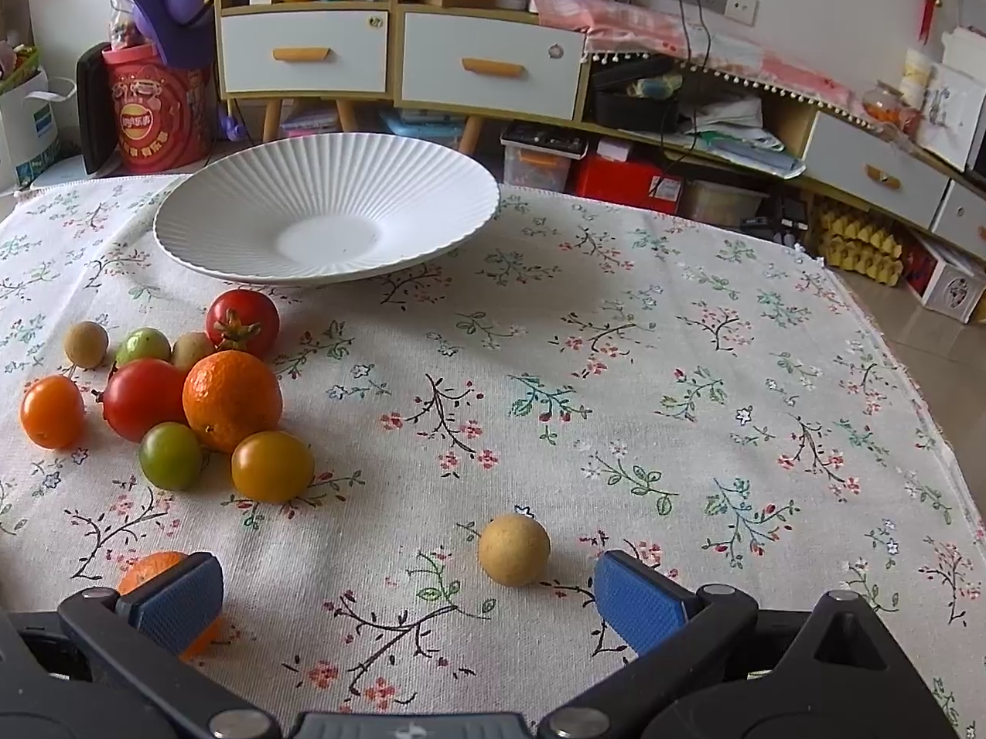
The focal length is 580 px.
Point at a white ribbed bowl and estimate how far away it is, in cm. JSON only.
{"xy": [316, 209], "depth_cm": 37.4}
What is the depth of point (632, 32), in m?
0.878
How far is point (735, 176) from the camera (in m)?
1.063
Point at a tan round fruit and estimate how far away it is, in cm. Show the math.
Position in the image: (513, 547)
Edges: (499, 583), (526, 517)
Apparent size = √((526 - 499)² + (583 - 517)²) = 71 px
Physical size ≈ 2.5 cm
Distance from the camera = focal length · physical size / apparent size = 580 · 2.5 / 71 = 20.4 cm
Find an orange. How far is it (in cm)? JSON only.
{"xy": [230, 394], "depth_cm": 21.6}
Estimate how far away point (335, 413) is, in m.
0.254
